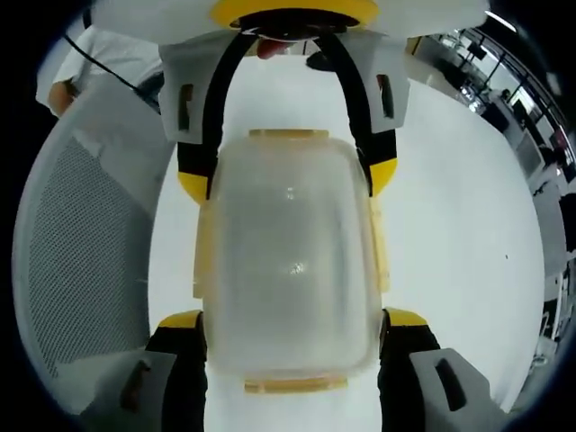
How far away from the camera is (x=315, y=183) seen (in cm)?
17.0

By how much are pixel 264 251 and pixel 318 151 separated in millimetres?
104

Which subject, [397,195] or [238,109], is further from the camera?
[238,109]

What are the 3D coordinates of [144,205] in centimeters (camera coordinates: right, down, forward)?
(-19.1, -2.1, 19.4)

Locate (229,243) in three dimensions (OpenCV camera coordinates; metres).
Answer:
(-0.051, 0.018, 0.151)

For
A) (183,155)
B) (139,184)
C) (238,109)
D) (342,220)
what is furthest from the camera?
(238,109)

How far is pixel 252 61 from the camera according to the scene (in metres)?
0.302

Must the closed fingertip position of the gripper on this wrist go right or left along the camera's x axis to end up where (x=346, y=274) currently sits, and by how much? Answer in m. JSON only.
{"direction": "right", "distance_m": 0.033}

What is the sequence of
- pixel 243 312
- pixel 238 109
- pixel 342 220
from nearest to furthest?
pixel 243 312 < pixel 342 220 < pixel 238 109

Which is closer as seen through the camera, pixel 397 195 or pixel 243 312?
pixel 243 312

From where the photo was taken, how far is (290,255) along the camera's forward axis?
0.506 feet

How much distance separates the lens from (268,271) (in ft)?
0.491

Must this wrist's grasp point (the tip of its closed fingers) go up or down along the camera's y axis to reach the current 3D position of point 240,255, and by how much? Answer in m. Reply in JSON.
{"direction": "up", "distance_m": 0.028}

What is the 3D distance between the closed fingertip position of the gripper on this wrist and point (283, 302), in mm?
24

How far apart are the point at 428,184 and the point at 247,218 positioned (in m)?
0.244

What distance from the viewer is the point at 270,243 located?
0.157 metres

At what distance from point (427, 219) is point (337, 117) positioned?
0.616 ft

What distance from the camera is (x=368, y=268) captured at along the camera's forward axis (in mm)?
142

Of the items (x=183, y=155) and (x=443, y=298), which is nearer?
(x=183, y=155)

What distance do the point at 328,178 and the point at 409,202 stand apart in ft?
0.385

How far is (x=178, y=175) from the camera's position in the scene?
0.108m

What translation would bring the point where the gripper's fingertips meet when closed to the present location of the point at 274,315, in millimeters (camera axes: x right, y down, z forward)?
(-24, 19, 10)

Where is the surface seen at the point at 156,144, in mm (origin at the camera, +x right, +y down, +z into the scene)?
(-190, -108, 203)

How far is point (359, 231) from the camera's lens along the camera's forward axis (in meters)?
0.153

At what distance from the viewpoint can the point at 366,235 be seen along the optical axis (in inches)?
5.94

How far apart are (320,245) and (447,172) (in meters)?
0.266

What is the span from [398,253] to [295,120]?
212 millimetres
